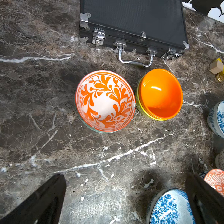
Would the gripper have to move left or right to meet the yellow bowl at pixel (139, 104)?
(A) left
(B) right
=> (B) right
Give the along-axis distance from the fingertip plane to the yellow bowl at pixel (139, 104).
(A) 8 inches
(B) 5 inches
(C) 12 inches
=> (A) 8 inches
